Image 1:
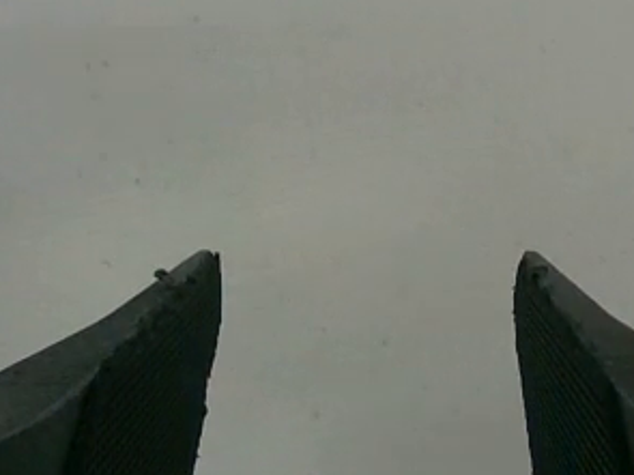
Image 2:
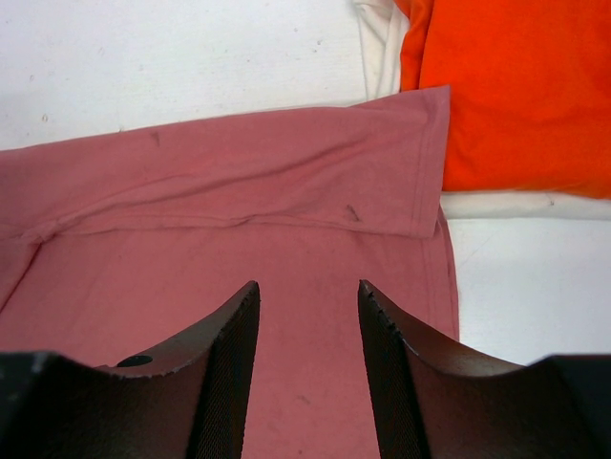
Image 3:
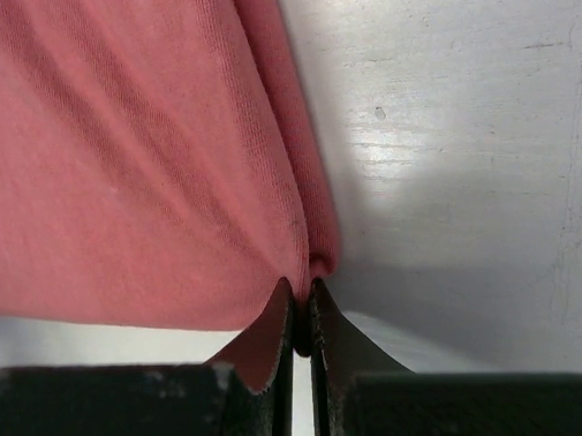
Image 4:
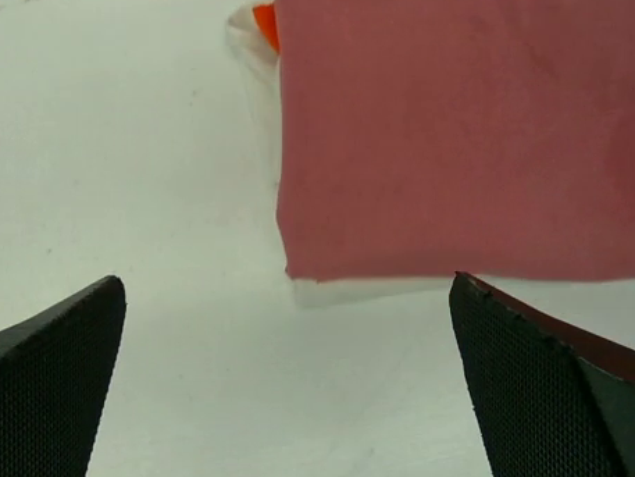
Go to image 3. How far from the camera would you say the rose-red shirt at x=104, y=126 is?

About 0.156 metres

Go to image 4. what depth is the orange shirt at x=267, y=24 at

About 0.360 metres

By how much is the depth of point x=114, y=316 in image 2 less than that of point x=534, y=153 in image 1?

0.100 metres

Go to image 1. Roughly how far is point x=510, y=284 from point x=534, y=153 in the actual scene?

About 0.083 metres

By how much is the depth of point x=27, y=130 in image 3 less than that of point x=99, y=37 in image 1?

0.226 metres

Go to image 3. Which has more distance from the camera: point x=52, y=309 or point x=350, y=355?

Point x=52, y=309

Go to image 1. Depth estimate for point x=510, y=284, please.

About 0.467 metres

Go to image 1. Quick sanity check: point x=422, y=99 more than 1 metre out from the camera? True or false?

False

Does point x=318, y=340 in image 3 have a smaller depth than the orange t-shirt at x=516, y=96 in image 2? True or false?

True

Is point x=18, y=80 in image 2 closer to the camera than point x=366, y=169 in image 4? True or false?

False

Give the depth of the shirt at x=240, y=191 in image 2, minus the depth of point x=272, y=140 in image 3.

0.234 metres

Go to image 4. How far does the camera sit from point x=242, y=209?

About 0.409 metres

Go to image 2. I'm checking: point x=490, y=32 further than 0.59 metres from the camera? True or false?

False

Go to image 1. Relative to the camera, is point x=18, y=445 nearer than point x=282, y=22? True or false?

True

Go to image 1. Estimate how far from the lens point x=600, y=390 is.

About 0.089 metres

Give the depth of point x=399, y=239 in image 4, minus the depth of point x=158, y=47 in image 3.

0.215 metres

